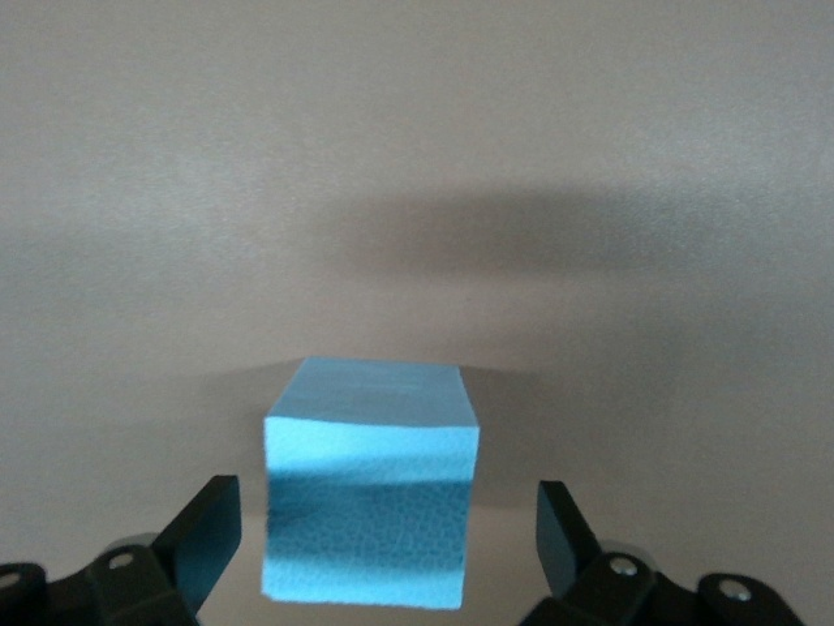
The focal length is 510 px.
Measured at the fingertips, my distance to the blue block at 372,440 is 4.4 centimeters.
